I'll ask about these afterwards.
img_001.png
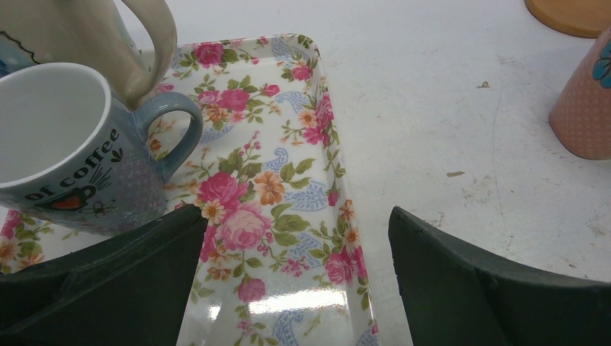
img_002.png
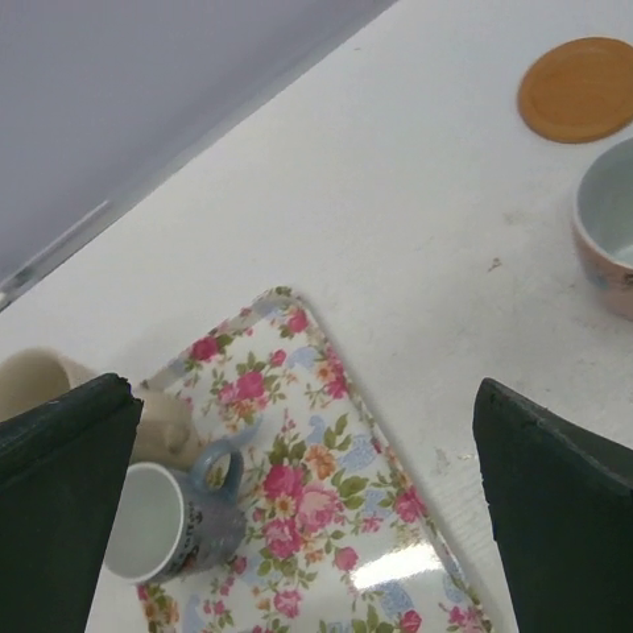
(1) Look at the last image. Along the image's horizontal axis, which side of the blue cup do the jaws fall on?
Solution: Right
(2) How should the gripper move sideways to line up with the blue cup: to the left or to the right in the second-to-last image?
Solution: Left
